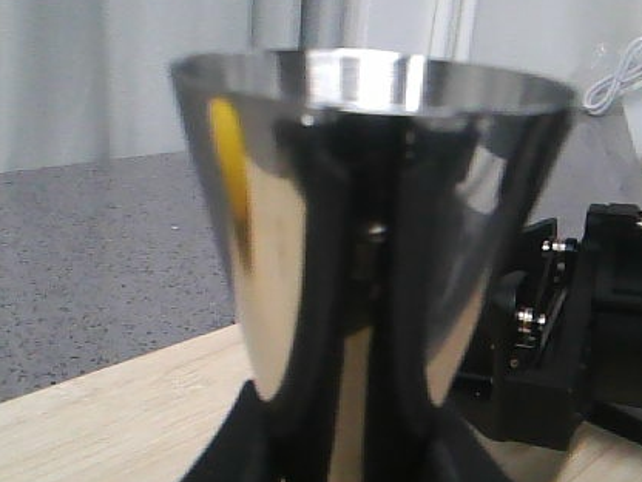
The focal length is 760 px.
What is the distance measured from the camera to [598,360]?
0.836 ft

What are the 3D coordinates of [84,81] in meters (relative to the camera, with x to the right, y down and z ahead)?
(-0.190, -0.128, 0.617)

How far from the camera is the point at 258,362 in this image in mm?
83

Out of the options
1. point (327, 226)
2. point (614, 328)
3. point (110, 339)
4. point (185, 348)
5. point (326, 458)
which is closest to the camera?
point (327, 226)

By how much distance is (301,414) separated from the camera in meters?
0.081

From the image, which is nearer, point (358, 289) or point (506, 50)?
point (358, 289)

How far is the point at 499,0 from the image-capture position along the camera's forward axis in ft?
3.076

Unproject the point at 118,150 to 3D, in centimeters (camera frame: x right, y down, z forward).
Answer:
(-17.8, -7.9, 67.3)

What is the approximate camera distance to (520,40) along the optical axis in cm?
99.9

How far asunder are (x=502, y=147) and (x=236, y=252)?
2.8 centimetres

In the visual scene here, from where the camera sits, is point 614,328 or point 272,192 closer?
point 272,192

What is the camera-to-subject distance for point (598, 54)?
43.09 inches

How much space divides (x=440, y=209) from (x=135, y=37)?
0.628 meters

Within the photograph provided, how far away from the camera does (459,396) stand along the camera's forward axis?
25.8cm

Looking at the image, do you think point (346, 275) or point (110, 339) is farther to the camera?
point (110, 339)

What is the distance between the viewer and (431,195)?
0.207 feet

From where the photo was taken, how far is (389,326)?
0.072m

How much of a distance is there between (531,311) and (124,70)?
50.1cm

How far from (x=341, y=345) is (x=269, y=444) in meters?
0.024

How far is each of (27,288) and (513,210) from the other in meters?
0.379

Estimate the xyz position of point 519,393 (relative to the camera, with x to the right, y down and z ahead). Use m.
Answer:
(0.058, 0.045, 0.224)

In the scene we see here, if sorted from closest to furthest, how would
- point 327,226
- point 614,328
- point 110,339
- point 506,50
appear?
point 327,226 < point 614,328 < point 110,339 < point 506,50
